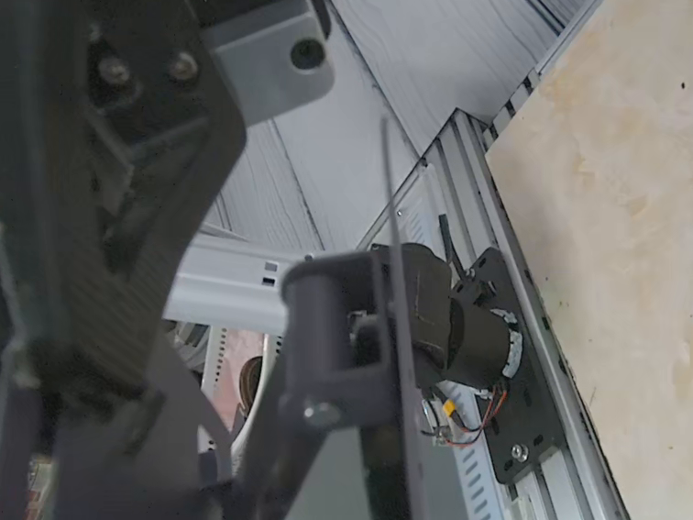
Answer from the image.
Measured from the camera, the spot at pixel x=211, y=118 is 10.9 centimetres away.
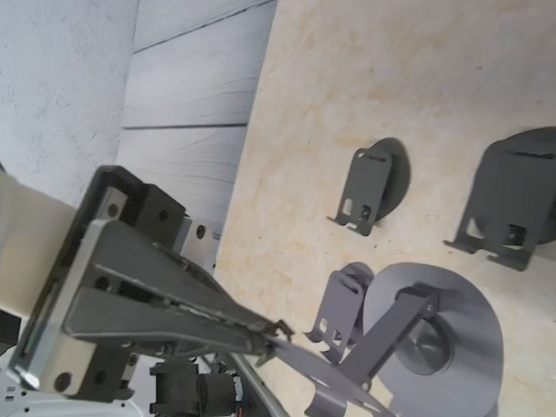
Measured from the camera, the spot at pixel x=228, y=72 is 75.7 centimetres away.
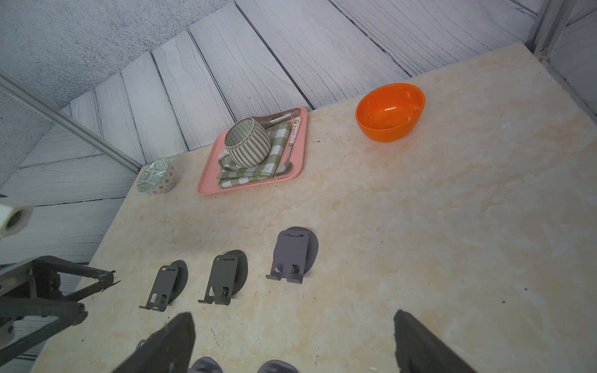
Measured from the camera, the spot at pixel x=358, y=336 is 27.2 centimetres away.
